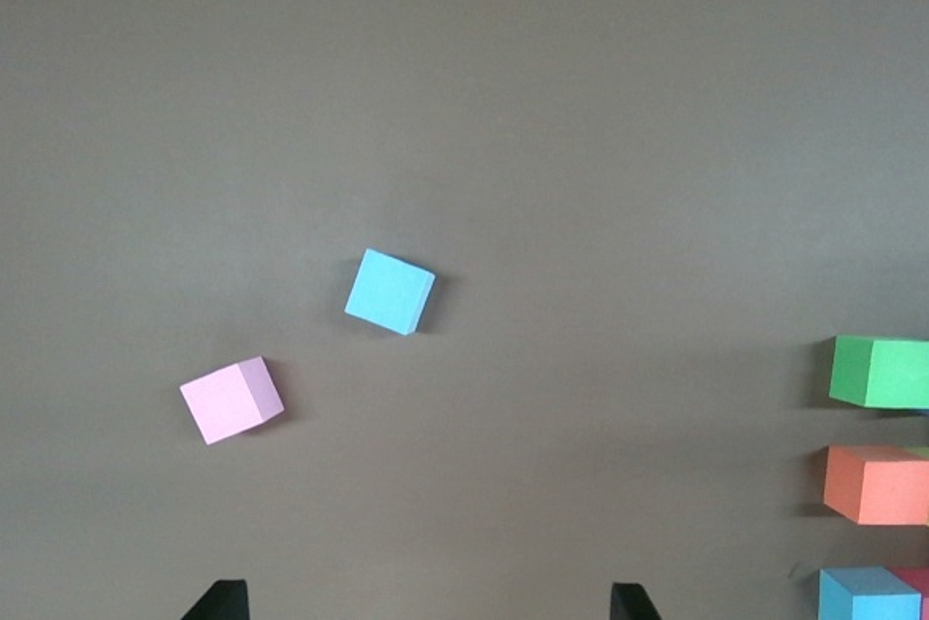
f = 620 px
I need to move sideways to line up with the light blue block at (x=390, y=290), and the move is 0.058m left.
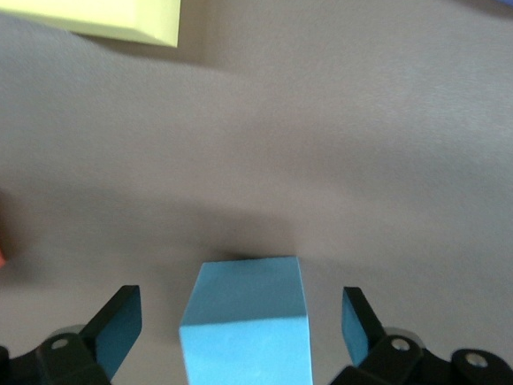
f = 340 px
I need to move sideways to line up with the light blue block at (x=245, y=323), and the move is 0.002m right.
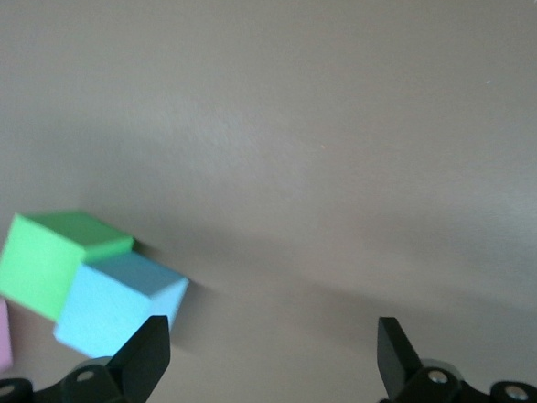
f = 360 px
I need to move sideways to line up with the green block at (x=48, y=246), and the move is 0.169m left.
